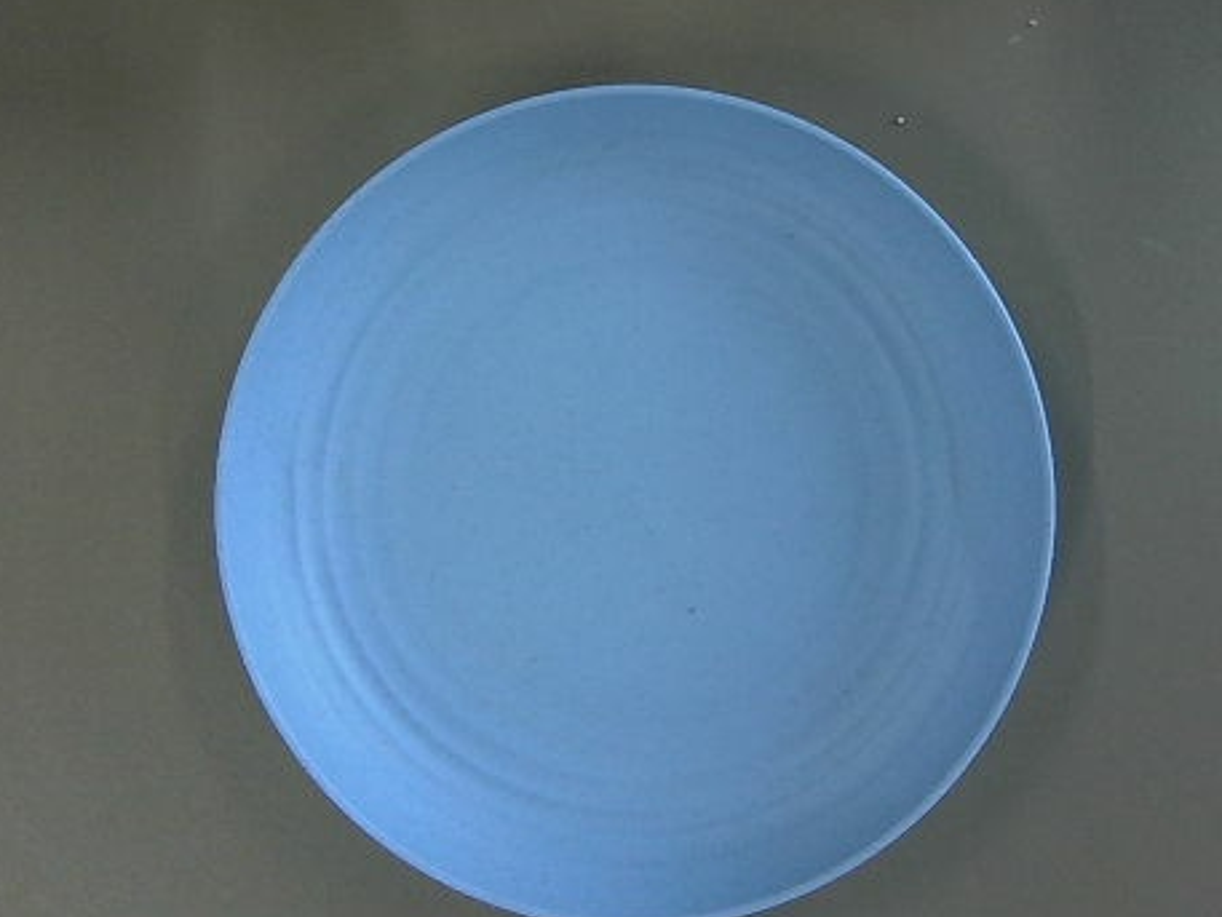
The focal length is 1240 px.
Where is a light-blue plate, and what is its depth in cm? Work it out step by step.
Location: (635, 501)
Edges: (215, 505), (1054, 505)
Span in pixels = 1054 - 215 = 839 px
Physical span ≈ 23.0 cm
Distance = focal length · physical span / span in pixels = 1240 · 23.0 / 839 = 34.0 cm
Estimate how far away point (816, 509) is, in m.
0.355
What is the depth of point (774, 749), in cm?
34.8
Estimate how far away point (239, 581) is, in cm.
34.3
